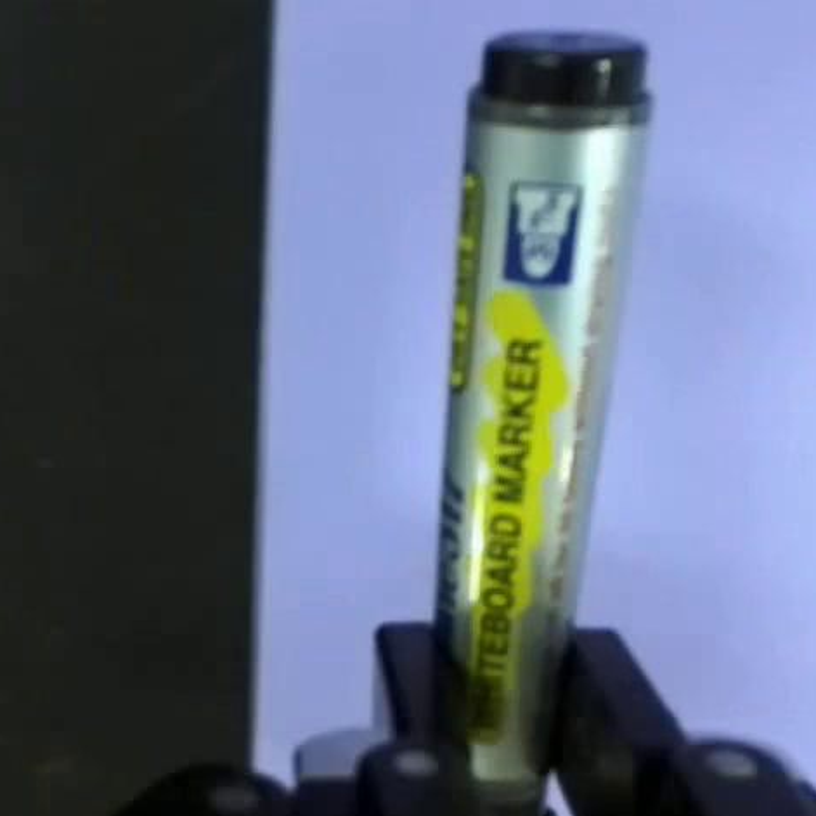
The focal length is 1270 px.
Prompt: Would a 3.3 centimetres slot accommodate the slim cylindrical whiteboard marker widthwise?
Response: Yes.

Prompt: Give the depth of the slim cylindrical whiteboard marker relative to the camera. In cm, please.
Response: I'd say 13.8 centimetres.

